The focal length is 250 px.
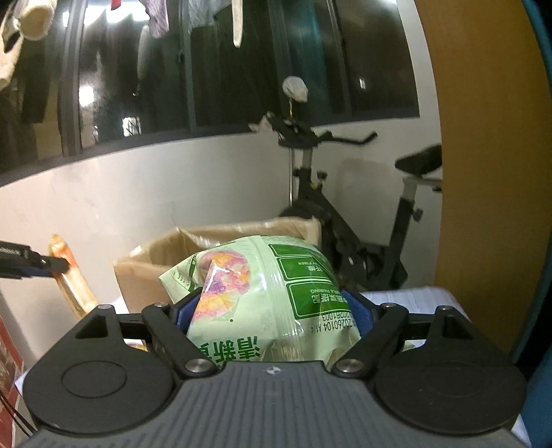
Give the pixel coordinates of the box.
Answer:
(159, 262)

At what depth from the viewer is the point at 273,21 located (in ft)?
5.133

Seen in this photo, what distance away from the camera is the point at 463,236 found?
1.684ft

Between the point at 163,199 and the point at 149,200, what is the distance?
7.8 centimetres

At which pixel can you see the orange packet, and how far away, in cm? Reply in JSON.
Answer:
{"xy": [75, 285], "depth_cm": 25.7}

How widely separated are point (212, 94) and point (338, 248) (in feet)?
4.023

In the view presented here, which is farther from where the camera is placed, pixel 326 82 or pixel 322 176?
pixel 326 82

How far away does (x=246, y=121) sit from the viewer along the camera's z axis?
163.0 cm

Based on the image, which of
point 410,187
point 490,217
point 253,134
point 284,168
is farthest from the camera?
point 284,168

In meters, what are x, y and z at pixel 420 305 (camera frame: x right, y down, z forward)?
(0.340, 0.174, 0.512)

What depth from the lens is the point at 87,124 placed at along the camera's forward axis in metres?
1.053

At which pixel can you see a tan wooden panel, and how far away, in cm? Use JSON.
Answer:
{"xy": [483, 172], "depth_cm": 43.8}

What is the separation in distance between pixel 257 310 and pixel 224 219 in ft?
4.648

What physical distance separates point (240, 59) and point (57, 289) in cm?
183.2

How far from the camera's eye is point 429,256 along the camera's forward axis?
1.138 metres

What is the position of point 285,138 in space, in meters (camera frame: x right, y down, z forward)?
(0.055, -0.452, 1.213)

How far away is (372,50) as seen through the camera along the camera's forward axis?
1.135 meters

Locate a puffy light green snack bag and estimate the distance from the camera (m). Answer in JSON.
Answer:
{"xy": [262, 300], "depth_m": 0.103}

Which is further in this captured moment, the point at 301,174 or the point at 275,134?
the point at 275,134

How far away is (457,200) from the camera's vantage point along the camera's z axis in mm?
509

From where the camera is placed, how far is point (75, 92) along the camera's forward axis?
37.41 inches
